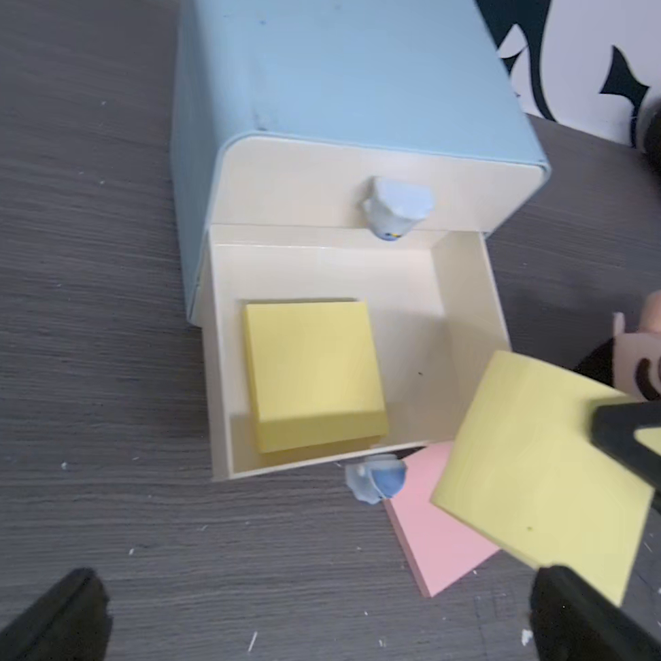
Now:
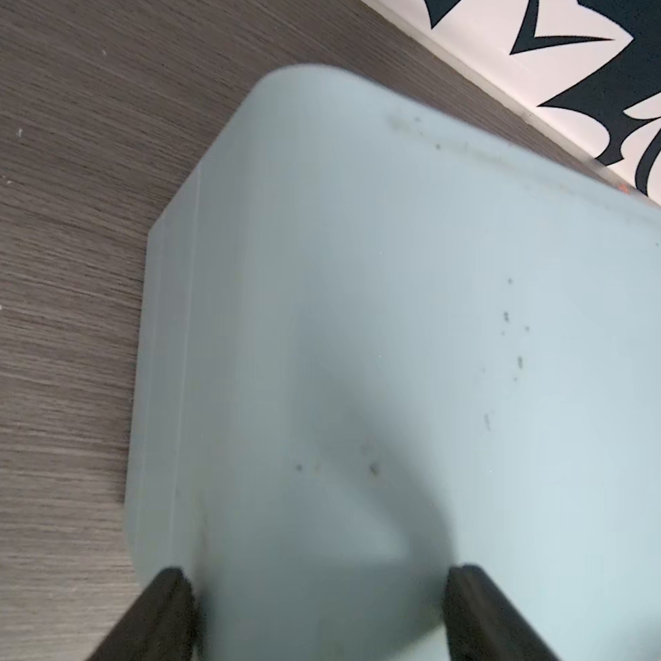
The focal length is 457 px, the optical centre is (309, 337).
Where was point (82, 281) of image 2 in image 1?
[145, 168]
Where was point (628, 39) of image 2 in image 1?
hidden
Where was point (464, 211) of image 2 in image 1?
out of view
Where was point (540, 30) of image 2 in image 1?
hidden
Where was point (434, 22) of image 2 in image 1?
hidden
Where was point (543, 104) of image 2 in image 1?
hidden
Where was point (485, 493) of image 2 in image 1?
[330, 10]
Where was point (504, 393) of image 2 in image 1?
out of view
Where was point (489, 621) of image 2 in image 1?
on the gripper
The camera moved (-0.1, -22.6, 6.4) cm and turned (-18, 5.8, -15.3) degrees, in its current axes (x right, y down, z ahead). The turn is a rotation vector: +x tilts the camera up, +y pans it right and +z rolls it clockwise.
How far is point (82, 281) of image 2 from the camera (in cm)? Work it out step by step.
Same point in image 1: (145, 168)
Lens distortion: small, but non-square pixels can throw off triangulation
Estimated depth ≈ 21.1 cm
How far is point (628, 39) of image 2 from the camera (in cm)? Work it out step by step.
Same point in image 1: hidden, so can't triangulate
Estimated depth ≈ 32.4 cm
